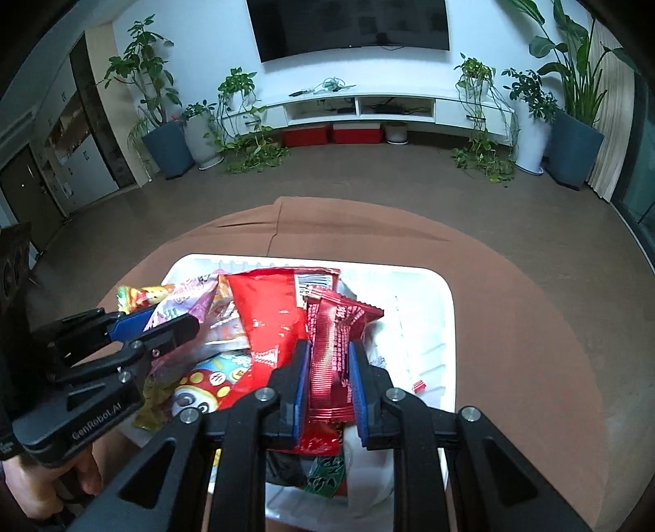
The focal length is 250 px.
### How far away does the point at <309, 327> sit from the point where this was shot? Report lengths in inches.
4.7

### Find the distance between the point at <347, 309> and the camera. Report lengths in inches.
4.8

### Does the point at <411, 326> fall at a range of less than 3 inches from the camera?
no

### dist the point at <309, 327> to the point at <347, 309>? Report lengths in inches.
0.8

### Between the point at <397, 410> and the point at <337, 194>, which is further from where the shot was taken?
point at <337, 194>

